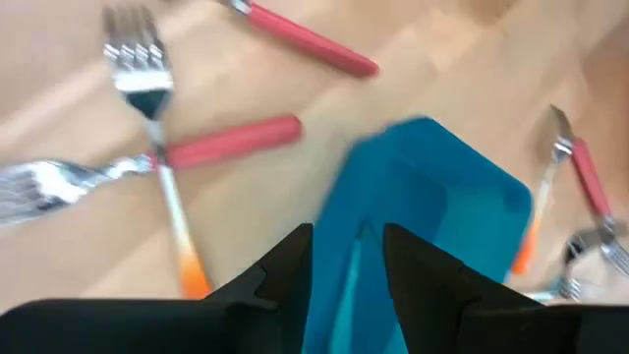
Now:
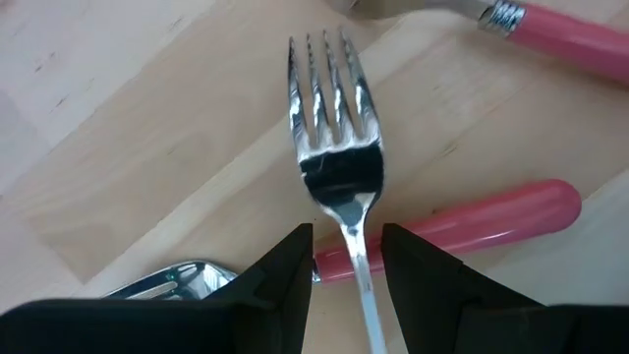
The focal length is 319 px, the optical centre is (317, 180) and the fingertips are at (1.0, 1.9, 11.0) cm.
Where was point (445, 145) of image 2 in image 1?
[218, 77]
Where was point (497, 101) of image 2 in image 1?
[249, 56]
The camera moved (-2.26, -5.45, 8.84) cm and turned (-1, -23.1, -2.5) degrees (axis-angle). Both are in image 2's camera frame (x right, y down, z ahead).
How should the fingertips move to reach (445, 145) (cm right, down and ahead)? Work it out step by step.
In image 1: (218, 77)
Lens distortion: small
Without the rotation = (218, 77) rotated by (1, 23.1, 2.5) degrees = (354, 73)
Disparity in x = 354 − 445 = -91 px
Pixels from centre = 354 − 317 = 37 px
Depth = (focal length × move right − pixels from centre × move ahead) ÷ disparity = (319 × (-2.26) − 37 × 8.84) ÷ (-91) = (-720.94 − 327.08) ÷ (-91) = -1048.02 ÷ (-91) = 11.5 cm
Right of the camera = (x − centre x) × depth ÷ focal length = (445 − 317) × 11.5 ÷ 319 = 4.6 cm
Down from the camera = (y − centre y) × depth ÷ focal length = (145 − 180) × 11.5 ÷ 319 = -1.3 cm
Offset = (right, down, depth) − fingertips = (4.6, -1.3, 11.5) − (1.0, 1.9, 11.0) = (3.6, -3.2, 0.5) cm
Would the fingertips close on that exact spot? no
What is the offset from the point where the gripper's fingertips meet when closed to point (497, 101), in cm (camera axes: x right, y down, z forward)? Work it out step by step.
In image 1: (249, 56)
Lens distortion: small
Without the rotation = (249, 56) rotated by (1, 23.1, 2.5) degrees = (385, 49)
Disparity in x = 385 − 497 = -112 px
Pixels from centre = 385 − 317 = 68 px
Depth = (focal length × move right − pixels from centre × move ahead) ÷ disparity = (319 × (-2.26) − 68 × 8.84) ÷ (-112) = (-720.94 − 601.12) ÷ (-112) = -1322.06 ÷ (-112) = 11.8 cm
Right of the camera = (x − centre x) × depth ÷ focal length = (497 − 317) × 11.8 ÷ 319 = 6.7 cm
Down from the camera = (y − centre y) × depth ÷ focal length = (101 − 180) × 11.8 ÷ 319 = -2.9 cm
Offset = (right, down, depth) − fingertips = (6.7, -2.9, 11.8) − (1.0, 1.9, 11.0) = (5.7, -4.8, 0.8) cm
Would the fingertips close on that exact spot? no
